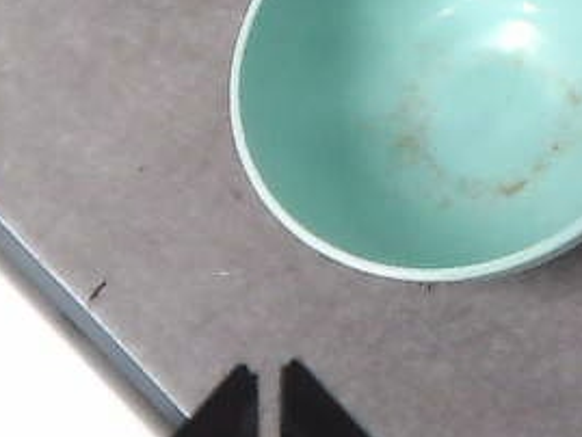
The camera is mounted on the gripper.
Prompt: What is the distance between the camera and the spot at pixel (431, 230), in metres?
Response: 0.286m.

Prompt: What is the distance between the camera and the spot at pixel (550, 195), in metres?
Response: 0.283m.

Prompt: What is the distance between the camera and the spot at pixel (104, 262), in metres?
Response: 0.341m.

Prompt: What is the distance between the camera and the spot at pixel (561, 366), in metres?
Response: 0.275m.

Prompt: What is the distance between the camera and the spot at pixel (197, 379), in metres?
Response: 0.316m.

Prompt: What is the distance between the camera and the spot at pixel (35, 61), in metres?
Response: 0.380m.

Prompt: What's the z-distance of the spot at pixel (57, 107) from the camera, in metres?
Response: I'd say 0.369m.

